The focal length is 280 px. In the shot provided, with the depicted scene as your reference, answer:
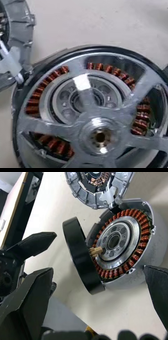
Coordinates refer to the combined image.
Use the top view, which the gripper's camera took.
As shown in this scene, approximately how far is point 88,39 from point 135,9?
6.2 cm

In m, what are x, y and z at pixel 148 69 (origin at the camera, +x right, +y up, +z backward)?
(0.027, 0.006, -0.120)

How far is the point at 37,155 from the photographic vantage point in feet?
0.408

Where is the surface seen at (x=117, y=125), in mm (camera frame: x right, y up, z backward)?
(14, -17, -113)

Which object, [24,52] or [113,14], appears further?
[113,14]

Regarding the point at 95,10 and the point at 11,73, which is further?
the point at 95,10

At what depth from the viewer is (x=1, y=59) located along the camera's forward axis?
0.143 metres

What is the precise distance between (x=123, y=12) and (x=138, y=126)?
151 millimetres

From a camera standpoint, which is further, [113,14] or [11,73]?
[113,14]

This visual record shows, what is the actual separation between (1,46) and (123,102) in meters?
0.069

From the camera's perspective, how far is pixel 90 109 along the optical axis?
0.374ft

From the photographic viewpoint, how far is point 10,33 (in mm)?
149

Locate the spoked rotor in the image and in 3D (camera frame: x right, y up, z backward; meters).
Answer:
(98, 139), at (0.006, -0.023, -0.115)

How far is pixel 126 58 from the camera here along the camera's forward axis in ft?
0.403

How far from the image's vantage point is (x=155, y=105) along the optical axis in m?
0.124

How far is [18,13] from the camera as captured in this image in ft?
0.508

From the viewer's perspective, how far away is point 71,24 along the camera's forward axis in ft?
0.741

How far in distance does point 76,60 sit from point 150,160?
58 millimetres
